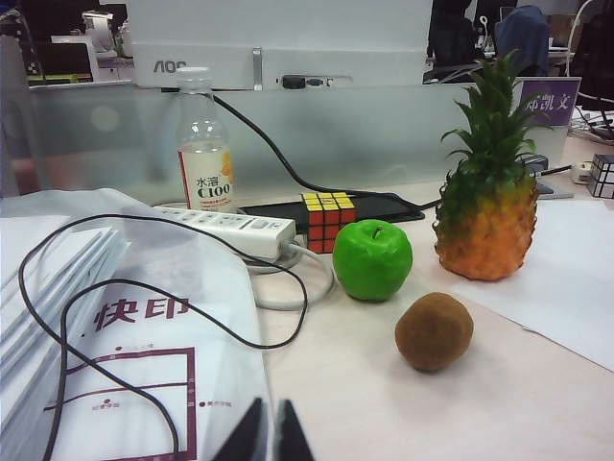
If this photo were mirrored left-to-right, would the brown kiwi appear on the right or left of the power strip? left
In a mirror-image copy of this photo, is the brown kiwi to the right or left of the power strip? left
If x runs from the photo's left edge rightward, is the orange pineapple's x minus the glossy green apple's x negative? no
From the camera's perspective, if the gripper moves sideways to knock the orange pineapple aside, is the gripper side farthest from the orange pineapple its left or right? left
Which of the glossy green apple or the brown kiwi survives longer if the picture is cropped downward from its top? the brown kiwi
Sweeping upward from the bottom border of the picture, would the power strip be reached after the brown kiwi? yes
